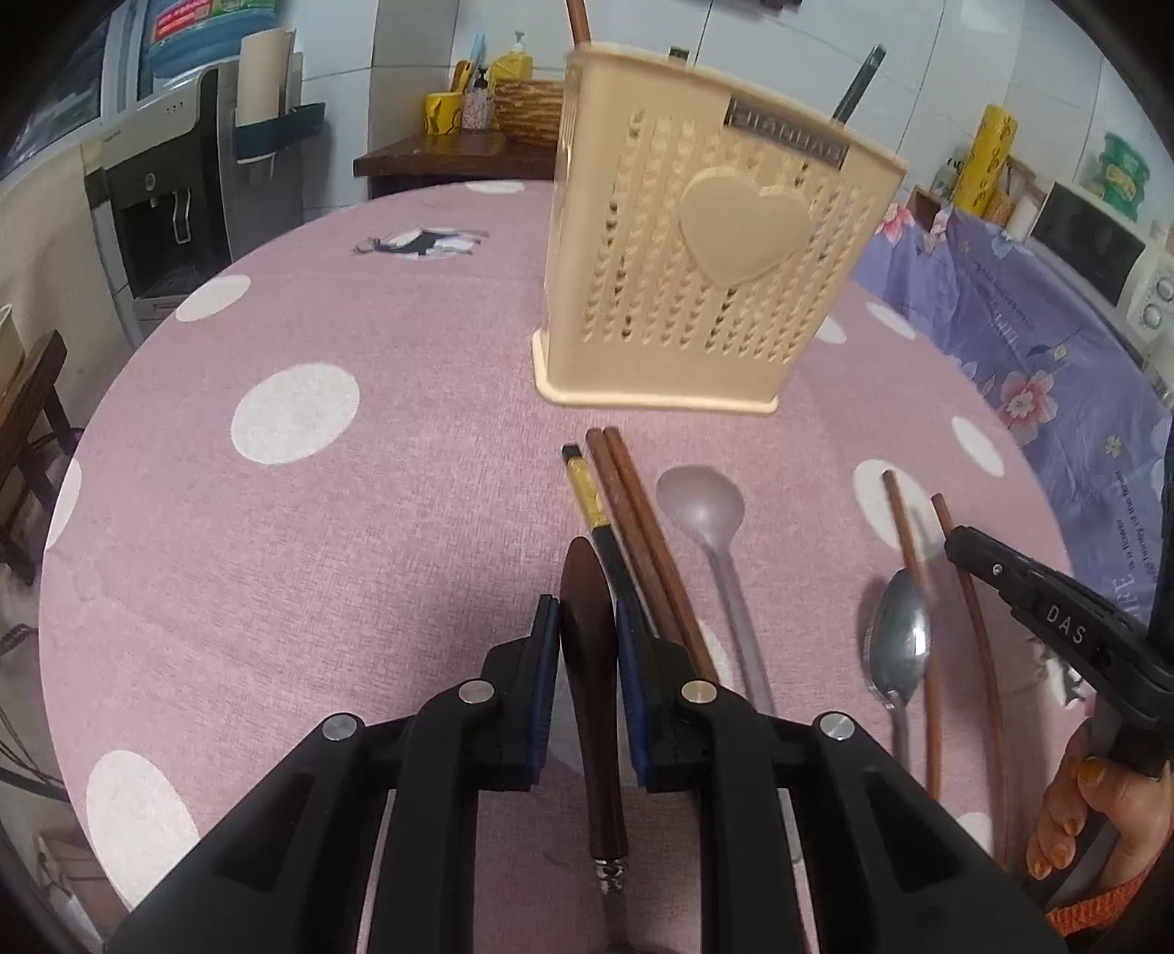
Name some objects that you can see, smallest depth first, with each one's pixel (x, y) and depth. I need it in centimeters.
1. brown wooden chopstick: [932, 704]; 13.6 cm
2. metal spoon: [896, 644]; 13.9 cm
3. beige plastic utensil basket: [706, 224]; 14.0 cm
4. brown wooden chopstick: [663, 562]; 15.8 cm
5. black and yellow brush: [602, 534]; 16.4 cm
6. metal spoon: [701, 501]; 18.3 cm

